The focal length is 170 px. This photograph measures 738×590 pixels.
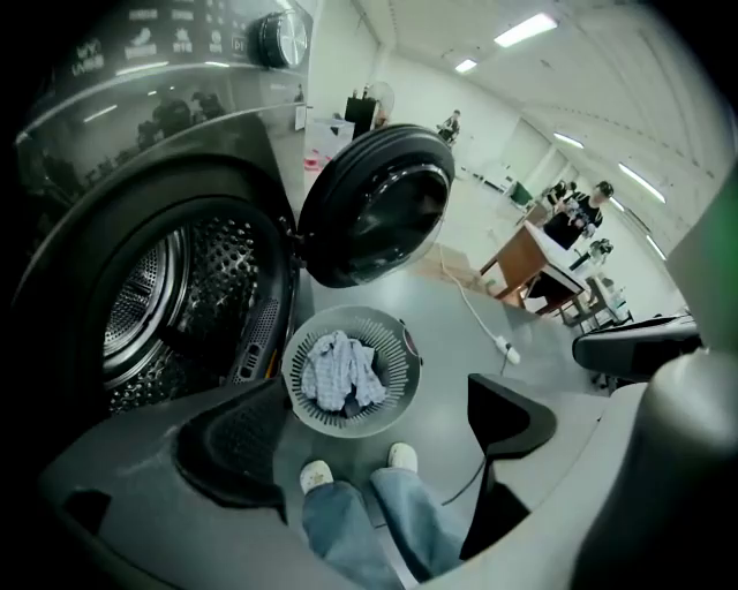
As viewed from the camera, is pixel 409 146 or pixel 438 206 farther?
pixel 438 206

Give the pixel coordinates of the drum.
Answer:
(151, 307)

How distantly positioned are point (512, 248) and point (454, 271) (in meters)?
0.47

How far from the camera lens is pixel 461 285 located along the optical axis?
109.2cm

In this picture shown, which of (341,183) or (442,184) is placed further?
(442,184)

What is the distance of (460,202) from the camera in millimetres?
2503

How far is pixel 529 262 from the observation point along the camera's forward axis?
875 millimetres

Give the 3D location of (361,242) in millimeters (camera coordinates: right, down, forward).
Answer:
(-21, -102, 336)

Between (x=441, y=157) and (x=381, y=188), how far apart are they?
17.3 centimetres

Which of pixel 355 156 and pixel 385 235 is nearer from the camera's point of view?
pixel 355 156

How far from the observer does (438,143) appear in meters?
0.27

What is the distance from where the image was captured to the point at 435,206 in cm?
41.1

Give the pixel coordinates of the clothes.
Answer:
(341,372)

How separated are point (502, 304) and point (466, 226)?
56.11 inches

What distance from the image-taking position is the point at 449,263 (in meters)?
1.27

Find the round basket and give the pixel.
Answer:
(400, 368)

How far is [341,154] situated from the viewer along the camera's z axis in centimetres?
23.0

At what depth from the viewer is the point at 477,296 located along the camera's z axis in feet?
3.09

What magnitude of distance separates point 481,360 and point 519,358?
0.803 feet

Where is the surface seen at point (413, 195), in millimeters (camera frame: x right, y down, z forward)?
(86, -207, 332)
